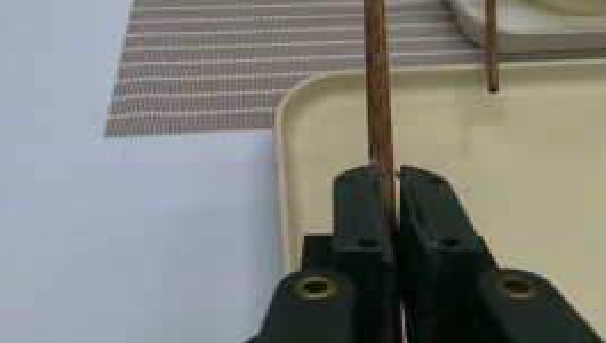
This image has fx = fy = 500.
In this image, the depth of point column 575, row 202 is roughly 8.0 inches.
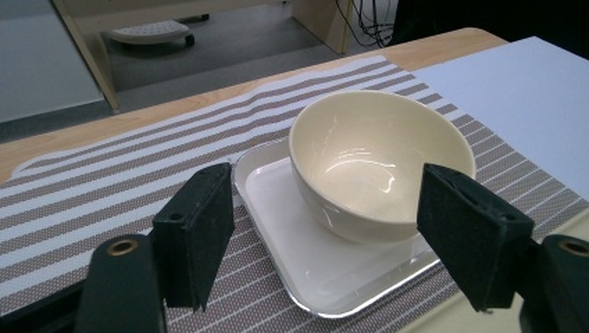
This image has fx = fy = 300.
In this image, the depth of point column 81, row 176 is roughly 10.2 inches.
